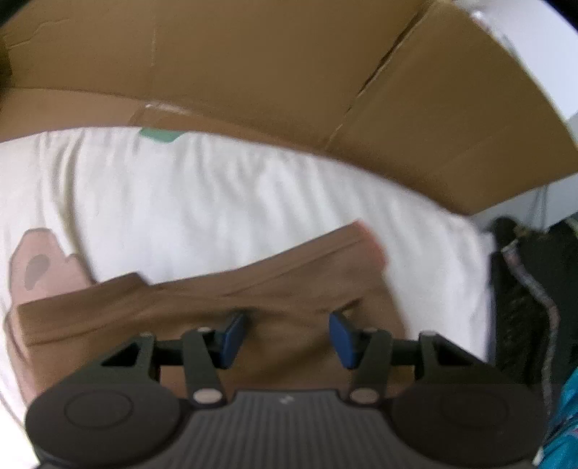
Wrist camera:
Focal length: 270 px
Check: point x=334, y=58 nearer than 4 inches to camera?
No.
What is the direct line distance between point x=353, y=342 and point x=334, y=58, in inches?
It's about 7.4 inches.
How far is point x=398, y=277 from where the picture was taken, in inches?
The depth is 8.3 inches.
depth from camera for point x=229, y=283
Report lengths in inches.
Depth: 6.5 inches.
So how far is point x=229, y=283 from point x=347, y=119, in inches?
I get 6.6 inches.
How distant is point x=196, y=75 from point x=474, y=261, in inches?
13.1 inches
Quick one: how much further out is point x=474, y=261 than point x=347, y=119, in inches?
1.3 inches farther.
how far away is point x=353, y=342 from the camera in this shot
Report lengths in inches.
3.9 inches or so.
